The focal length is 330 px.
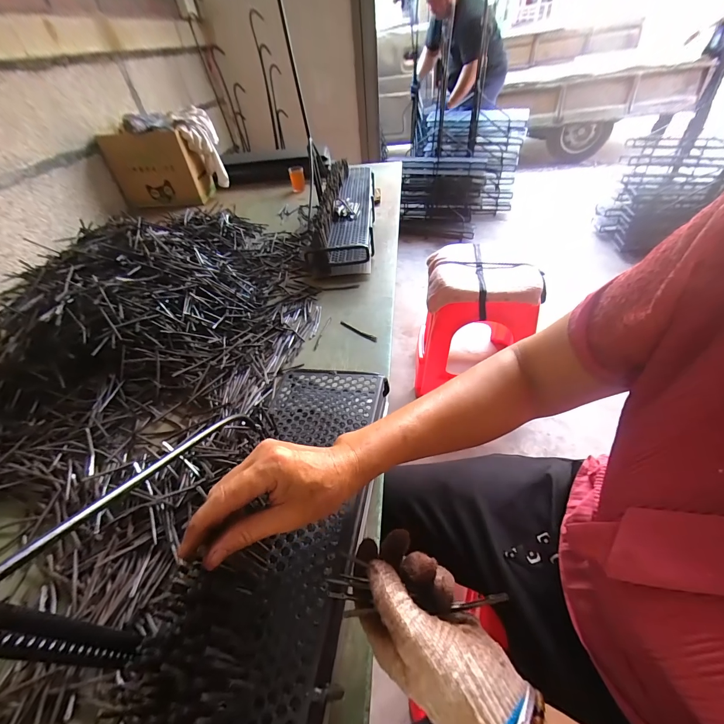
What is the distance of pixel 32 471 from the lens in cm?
45.6

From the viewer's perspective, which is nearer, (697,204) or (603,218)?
(697,204)

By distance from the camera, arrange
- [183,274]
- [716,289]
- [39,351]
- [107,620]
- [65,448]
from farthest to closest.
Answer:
[183,274] > [39,351] > [65,448] > [107,620] > [716,289]

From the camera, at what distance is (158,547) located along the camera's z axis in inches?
15.03

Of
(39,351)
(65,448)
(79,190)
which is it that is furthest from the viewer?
(79,190)

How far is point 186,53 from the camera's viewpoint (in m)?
1.57

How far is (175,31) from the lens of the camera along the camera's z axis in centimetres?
146.7

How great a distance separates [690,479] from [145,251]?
84.9 cm

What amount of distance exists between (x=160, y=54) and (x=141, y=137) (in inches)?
24.51

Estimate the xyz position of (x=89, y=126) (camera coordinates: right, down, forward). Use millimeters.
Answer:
(-979, -849, 1179)

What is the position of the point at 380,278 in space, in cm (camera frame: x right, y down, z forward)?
(4.5, -20.3, 79.2)

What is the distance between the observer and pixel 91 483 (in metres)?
0.44

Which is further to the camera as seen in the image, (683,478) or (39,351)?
(39,351)

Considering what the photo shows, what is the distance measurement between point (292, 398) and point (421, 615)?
11.08 inches

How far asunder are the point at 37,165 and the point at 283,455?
1.40 metres

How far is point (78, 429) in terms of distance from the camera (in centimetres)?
50.7

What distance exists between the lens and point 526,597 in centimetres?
35.6

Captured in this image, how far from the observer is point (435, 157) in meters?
2.34

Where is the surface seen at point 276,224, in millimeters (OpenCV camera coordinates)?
(-286, -461, 1100)

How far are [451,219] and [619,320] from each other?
2527mm

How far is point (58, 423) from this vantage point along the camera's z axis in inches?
20.32

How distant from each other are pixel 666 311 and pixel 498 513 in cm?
30.1
